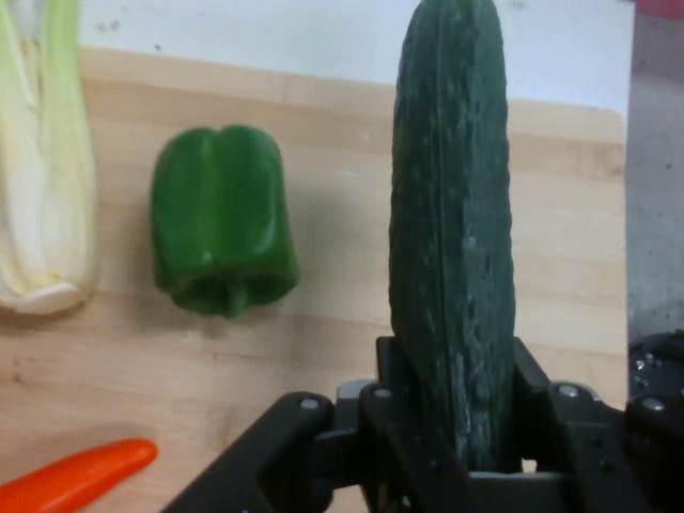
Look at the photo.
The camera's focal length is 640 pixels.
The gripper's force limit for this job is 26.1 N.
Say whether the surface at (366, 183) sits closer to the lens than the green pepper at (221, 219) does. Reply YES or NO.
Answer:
NO.
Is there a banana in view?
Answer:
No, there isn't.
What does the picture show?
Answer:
A black gripper holds a dark green cucumber over a wooden board with a green pepper, a pale green stalk vegetable and an orange carrot-like item.
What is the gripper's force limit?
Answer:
The force limit is 26.1 N.
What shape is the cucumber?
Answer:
It is long and roughly cylindrical.
